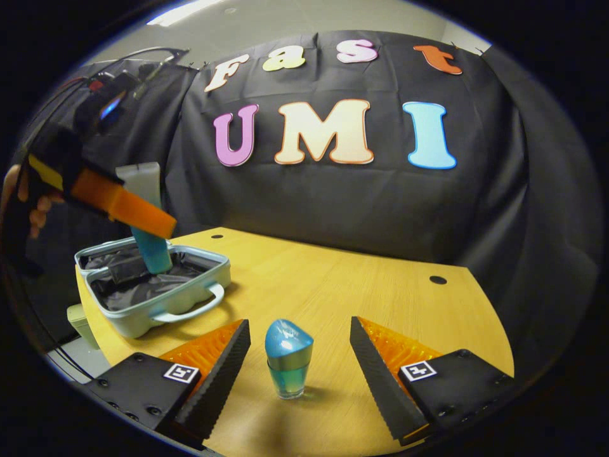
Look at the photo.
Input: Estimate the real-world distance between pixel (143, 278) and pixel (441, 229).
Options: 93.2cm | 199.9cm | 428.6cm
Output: 93.2cm
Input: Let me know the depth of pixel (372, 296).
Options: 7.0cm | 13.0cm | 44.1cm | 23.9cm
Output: 44.1cm
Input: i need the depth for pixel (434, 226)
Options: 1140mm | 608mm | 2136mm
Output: 608mm
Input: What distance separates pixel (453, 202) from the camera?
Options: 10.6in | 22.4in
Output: 22.4in
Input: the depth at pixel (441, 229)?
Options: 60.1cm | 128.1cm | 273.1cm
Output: 60.1cm
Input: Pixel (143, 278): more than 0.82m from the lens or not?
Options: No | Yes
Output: No
